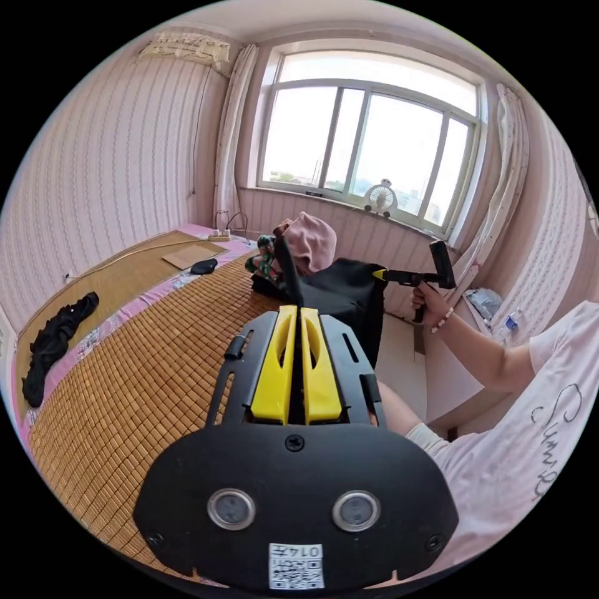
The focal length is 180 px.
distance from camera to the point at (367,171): 138.3 centimetres
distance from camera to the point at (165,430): 33.1 centimetres
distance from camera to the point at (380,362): 138.0 centimetres
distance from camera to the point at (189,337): 60.0 centimetres
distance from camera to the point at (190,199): 147.4 centimetres
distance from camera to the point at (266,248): 78.6 centimetres
